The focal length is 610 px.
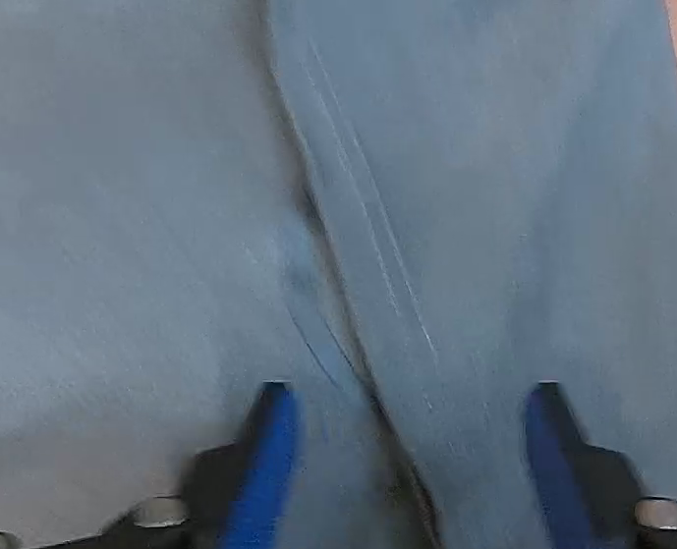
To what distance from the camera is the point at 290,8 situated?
0.179 meters

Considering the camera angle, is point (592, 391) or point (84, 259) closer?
point (84, 259)

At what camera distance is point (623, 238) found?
0.191 m

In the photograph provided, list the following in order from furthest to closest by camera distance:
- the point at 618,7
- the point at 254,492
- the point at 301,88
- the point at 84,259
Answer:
1. the point at 618,7
2. the point at 301,88
3. the point at 84,259
4. the point at 254,492

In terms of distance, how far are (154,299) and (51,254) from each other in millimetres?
29

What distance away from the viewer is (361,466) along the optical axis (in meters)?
0.154

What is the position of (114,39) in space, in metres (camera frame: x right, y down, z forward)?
(-0.068, -0.068, 0.160)

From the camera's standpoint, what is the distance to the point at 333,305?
163 millimetres

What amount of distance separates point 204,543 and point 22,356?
0.265 ft

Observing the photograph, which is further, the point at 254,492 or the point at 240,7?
the point at 240,7

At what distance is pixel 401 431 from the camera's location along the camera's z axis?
0.156 metres

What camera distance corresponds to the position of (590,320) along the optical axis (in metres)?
0.180

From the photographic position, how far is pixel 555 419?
0.340 feet

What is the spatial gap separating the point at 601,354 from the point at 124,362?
0.141 metres

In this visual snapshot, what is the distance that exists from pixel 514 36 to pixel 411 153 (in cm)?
7.0

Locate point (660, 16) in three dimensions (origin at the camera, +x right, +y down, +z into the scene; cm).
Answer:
(14.5, -11.7, 22.7)

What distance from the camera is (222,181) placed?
0.162 m
